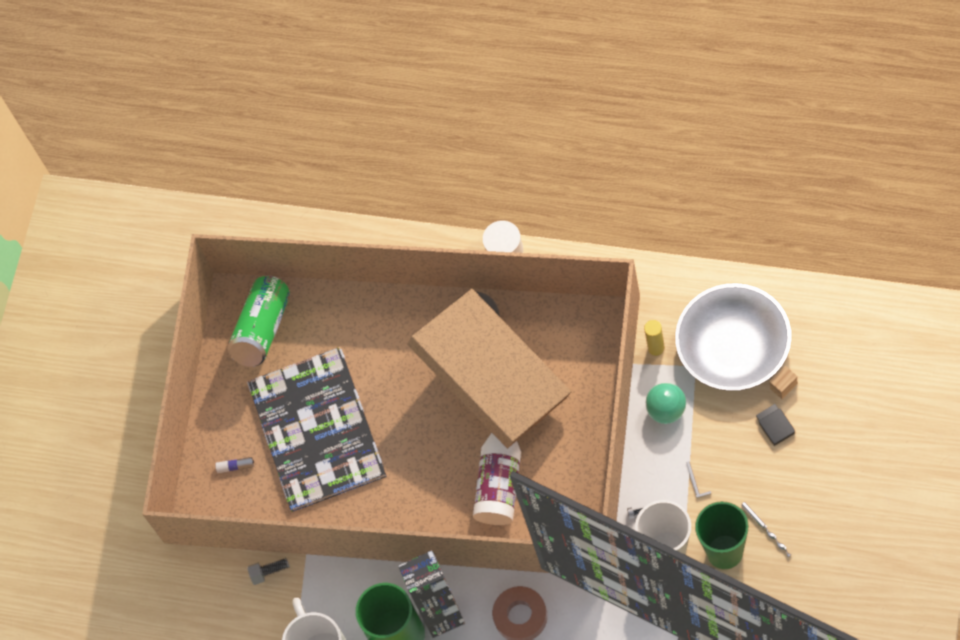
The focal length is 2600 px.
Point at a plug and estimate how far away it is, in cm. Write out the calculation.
Location: (775, 425)
Endpoints: (765, 409), (785, 439)
Size in the image = √((785 - 765)² + (439 - 409)²) = 36 px
True size ≈ 4.8 cm
Distance from the camera = focal length × true size / size in the image = 2600 × 4.8 / 36 = 346.7 cm
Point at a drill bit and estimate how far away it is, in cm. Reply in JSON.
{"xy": [764, 527], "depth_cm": 337.1}
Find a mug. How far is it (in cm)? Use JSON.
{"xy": [311, 626], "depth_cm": 335.7}
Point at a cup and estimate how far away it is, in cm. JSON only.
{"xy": [665, 524], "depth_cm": 336.5}
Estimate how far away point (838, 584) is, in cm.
333.5
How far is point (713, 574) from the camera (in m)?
2.87
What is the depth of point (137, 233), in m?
3.66
